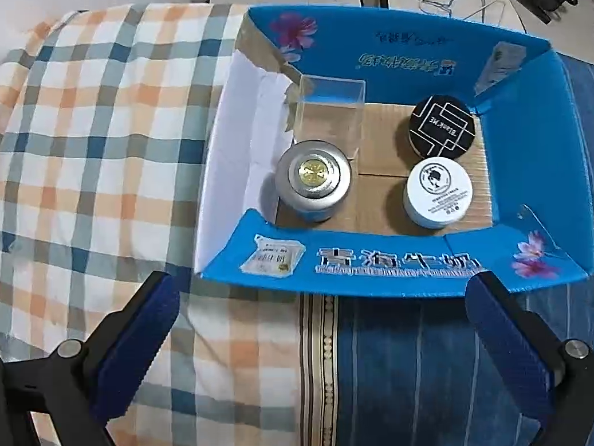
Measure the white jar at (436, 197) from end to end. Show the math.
Real span: about 7.1 cm
Opposite edges: (426, 228), (449, 159)
Span in pixels = sqrt((449 - 426)^2 + (228 - 159)^2) = 73 px
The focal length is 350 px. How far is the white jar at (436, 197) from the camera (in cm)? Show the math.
Distance = focal length * real span / span in pixels = 350 * 7.1 / 73 = 34.0 cm
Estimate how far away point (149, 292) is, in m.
0.090
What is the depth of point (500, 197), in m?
0.347
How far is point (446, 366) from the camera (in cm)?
30.5
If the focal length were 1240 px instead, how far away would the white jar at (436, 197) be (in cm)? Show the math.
Distance = focal length * real span / span in pixels = 1240 * 7.1 / 73 = 120.6 cm
